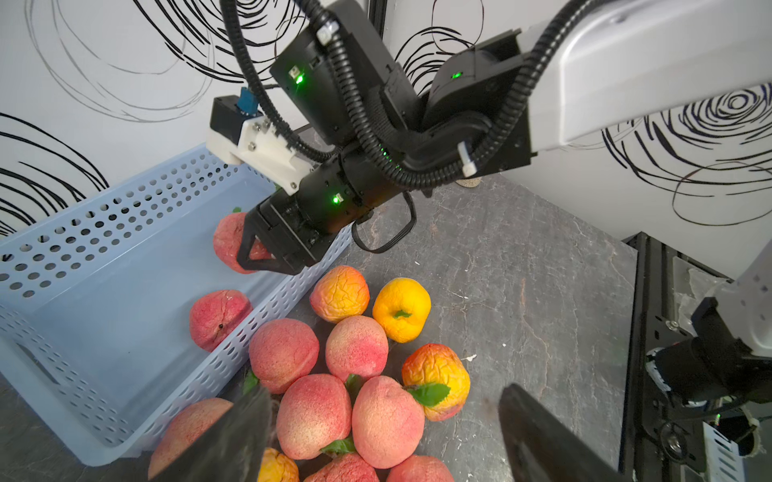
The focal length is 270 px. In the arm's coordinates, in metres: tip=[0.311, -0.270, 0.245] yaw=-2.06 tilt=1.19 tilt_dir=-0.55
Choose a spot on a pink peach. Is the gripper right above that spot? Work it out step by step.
Pink peach: at (358, 342)
Where the gripper would land: (350, 454)
Error right in the image ≈ -0.001 m
Error up in the image ≈ 0.085 m
Image right, in the arm's axes = (cos(yaw), sin(yaw)) = (cos(-2.06), sin(-2.06)) = (-0.470, -0.883)
Image up, in the arm's axes = (-sin(yaw), cos(yaw)) = (0.883, -0.470)
Move = error right * image right + error up * image up = -0.001 * (-0.470, -0.883) + 0.085 * (0.883, -0.470) = (0.076, -0.039) m
Target = tip + move = (0.311, -0.270) + (0.076, -0.039) = (0.387, -0.309) m
Length of the move = sqrt(0.076^2 + (-0.039)^2) = 0.085 m
Lined up (within 0.02 m)? 0.085 >= 0.02, so no
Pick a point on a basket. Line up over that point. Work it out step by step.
Basket: at (105, 273)
Where the gripper would land: (350, 454)
Error right in the image ≈ -0.323 m
Error up in the image ≈ 0.174 m
Image right, in the arm's axes = (cos(yaw), sin(yaw)) = (cos(-2.06), sin(-2.06)) = (-0.470, -0.883)
Image up, in the arm's axes = (-sin(yaw), cos(yaw)) = (0.883, -0.470)
Move = error right * image right + error up * image up = -0.323 * (-0.470, -0.883) + 0.174 * (0.883, -0.470) = (0.305, 0.203) m
Target = tip + move = (0.311, -0.270) + (0.305, 0.203) = (0.616, -0.067) m
Length of the move = sqrt(0.305^2 + 0.203^2) = 0.366 m
Already lined up (within 0.02 m)? 0.366 >= 0.02, so no
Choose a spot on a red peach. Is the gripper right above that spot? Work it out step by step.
Red peach: at (285, 342)
Where the gripper would land: (350, 454)
Error right in the image ≈ -0.073 m
Error up in the image ≈ 0.082 m
Image right, in the arm's axes = (cos(yaw), sin(yaw)) = (cos(-2.06), sin(-2.06)) = (-0.470, -0.883)
Image up, in the arm's axes = (-sin(yaw), cos(yaw)) = (0.883, -0.470)
Move = error right * image right + error up * image up = -0.073 * (-0.470, -0.883) + 0.082 * (0.883, -0.470) = (0.107, 0.026) m
Target = tip + move = (0.311, -0.270) + (0.107, 0.026) = (0.418, -0.244) m
Length of the move = sqrt(0.107^2 + 0.026^2) = 0.110 m
Lined up (within 0.02 m)? 0.110 >= 0.02, so no
